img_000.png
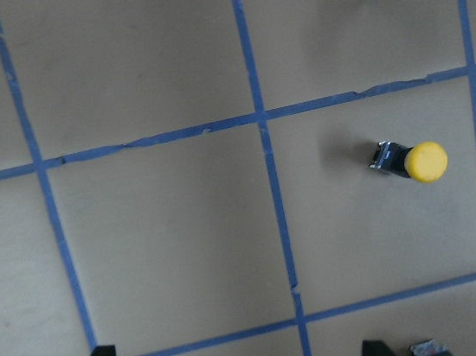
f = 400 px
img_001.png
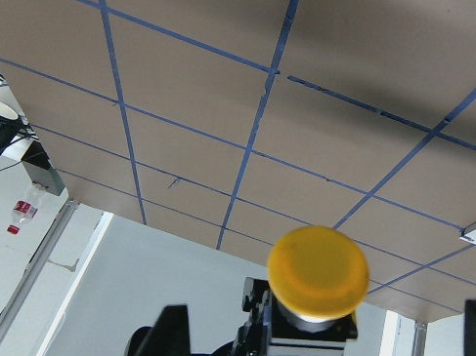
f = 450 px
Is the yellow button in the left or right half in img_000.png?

right

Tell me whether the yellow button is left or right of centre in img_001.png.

right

